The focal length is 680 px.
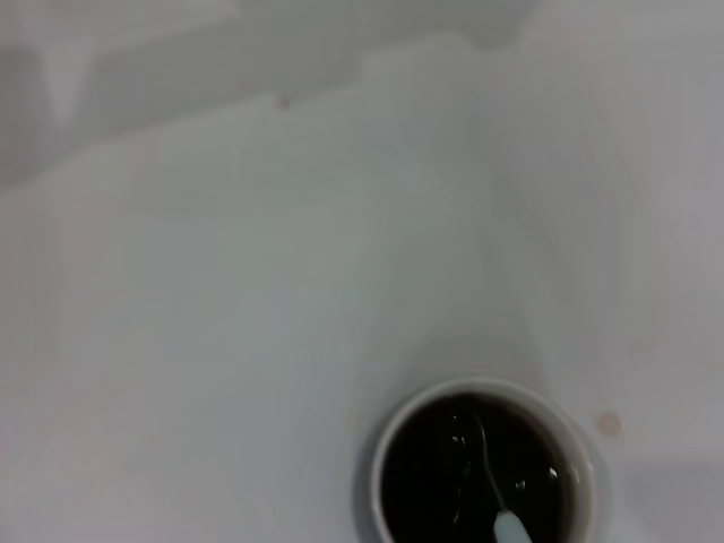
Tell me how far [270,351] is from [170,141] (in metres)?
0.135

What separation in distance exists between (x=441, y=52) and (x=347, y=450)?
238 millimetres

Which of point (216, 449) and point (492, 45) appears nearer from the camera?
point (216, 449)

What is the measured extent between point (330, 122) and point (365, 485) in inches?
7.84

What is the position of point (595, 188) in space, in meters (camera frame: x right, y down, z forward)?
(0.124, -0.047, 0.379)

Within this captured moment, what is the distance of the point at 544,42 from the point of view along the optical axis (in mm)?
415

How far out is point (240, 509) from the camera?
1.027ft

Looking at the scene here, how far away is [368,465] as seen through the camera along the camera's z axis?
0.322 meters

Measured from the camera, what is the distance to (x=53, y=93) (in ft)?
1.290

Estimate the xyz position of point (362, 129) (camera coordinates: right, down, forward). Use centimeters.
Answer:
(-0.4, -8.2, 39.0)

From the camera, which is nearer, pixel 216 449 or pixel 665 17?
pixel 216 449

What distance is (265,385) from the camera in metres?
0.334

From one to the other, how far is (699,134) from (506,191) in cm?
11.9

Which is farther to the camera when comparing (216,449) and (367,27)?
(367,27)

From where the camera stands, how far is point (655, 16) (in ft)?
1.393

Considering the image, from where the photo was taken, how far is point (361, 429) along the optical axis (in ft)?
1.077

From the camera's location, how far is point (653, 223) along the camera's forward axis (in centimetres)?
37.3
